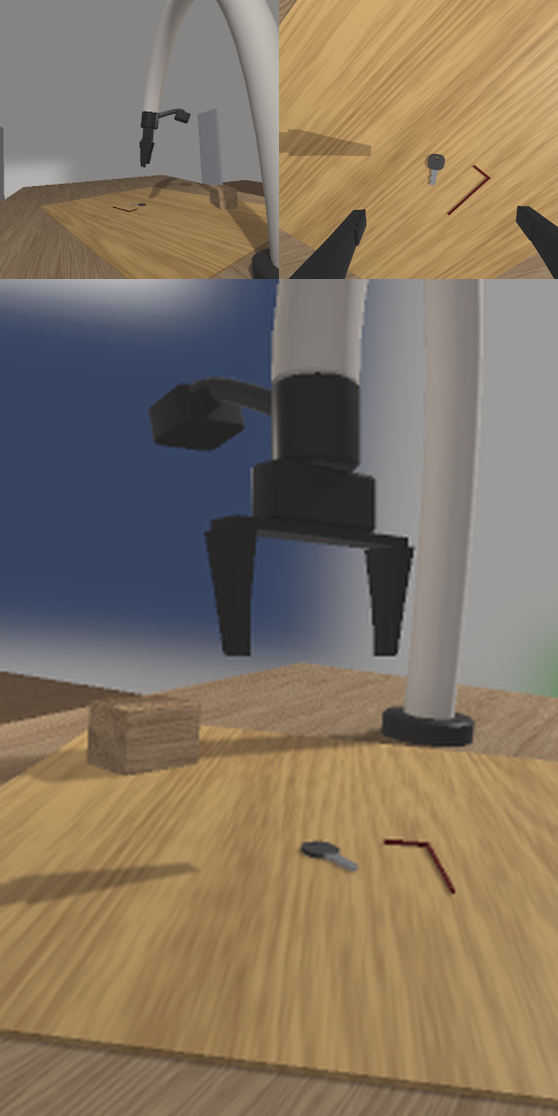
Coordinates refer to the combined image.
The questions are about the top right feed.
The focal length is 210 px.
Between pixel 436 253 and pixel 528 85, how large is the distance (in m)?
0.26

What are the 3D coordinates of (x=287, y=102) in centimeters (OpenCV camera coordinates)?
(-14.0, -4.0, 23.5)

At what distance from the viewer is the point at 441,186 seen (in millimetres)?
270

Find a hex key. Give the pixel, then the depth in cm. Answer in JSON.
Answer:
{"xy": [473, 191], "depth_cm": 27.0}

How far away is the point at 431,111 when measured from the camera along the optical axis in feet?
0.77

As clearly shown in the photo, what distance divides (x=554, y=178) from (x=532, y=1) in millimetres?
205

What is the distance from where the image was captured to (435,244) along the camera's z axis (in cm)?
30.8

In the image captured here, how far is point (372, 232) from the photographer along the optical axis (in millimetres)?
301

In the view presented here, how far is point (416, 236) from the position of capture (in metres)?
0.30

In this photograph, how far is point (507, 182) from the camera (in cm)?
26.6

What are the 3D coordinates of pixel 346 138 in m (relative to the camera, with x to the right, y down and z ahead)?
(-0.082, -0.001, 0.249)

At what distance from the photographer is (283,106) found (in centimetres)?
23.6

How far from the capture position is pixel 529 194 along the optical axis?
0.894ft

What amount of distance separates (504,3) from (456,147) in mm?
152

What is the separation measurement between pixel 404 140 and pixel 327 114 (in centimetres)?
8.9
